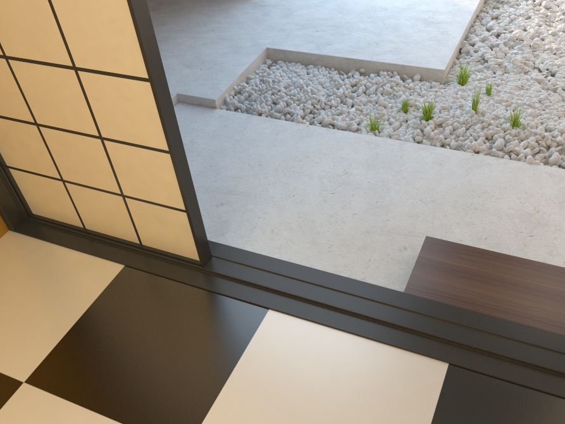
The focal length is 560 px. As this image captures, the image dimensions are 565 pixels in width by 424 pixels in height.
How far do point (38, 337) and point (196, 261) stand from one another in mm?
646

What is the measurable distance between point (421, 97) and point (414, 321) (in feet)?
6.01

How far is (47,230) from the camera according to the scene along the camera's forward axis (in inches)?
98.5

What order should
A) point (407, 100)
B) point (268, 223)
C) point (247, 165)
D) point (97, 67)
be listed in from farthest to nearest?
point (407, 100) > point (247, 165) > point (268, 223) > point (97, 67)

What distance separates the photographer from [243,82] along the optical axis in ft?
12.1

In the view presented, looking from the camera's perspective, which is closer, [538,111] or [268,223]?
[268,223]

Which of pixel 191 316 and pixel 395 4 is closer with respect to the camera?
pixel 191 316

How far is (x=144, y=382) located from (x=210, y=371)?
225 mm

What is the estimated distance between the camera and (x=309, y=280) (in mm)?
2133

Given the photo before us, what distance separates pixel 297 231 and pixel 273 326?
0.65 m

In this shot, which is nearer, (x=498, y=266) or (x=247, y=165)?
(x=498, y=266)

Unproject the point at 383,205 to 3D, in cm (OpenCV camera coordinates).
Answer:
(47, -3, 263)

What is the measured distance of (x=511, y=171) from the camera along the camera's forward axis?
2.74 m

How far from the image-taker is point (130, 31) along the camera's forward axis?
5.39ft

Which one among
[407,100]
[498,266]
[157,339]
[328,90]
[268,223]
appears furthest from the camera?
[328,90]

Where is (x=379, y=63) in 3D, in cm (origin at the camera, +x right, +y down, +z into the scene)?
(61, -92, 359)

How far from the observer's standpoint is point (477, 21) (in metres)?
4.07

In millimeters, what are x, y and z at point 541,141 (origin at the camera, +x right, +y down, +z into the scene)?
(1329, -360, 2896)

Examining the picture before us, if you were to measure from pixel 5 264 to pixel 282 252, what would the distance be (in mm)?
1175

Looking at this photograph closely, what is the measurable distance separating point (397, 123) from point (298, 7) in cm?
161

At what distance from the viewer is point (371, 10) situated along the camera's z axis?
418 centimetres

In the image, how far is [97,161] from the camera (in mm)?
2102

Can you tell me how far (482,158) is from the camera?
2841 millimetres
